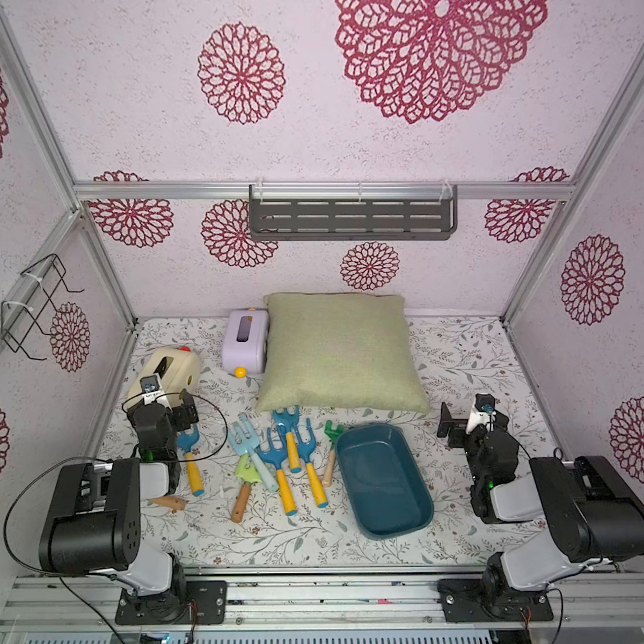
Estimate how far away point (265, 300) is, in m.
1.220
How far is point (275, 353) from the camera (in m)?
1.041
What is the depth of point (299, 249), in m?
1.107
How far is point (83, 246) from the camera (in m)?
1.034
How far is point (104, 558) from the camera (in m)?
0.455
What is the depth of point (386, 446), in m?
0.964
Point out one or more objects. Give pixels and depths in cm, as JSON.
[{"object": "purple toy toaster box", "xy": [244, 351], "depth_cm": 104.8}, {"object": "green square pillow", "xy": [335, 350], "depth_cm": 98.2}]
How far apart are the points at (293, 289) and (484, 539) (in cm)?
80.4
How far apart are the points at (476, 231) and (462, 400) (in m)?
0.454
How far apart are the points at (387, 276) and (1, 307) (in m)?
0.935
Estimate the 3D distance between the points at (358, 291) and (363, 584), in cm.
78.3
